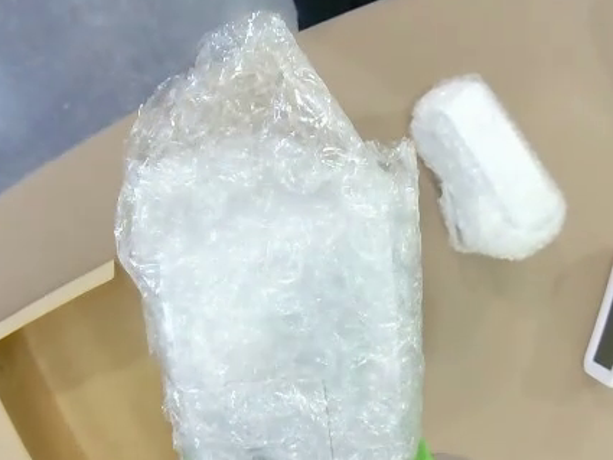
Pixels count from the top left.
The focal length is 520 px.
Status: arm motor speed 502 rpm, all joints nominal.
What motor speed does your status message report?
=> 502 rpm
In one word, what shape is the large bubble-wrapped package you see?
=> Rectangular
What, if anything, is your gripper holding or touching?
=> I can't tell for sure, as only a bit of green shows at the bottom edge, right beside the large wrapped package.
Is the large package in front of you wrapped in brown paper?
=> No, in clear bubble wrap.
From the camera's viewpoint, is the point at (372, 444) closer in than the point at (127, 439)?
=> yes
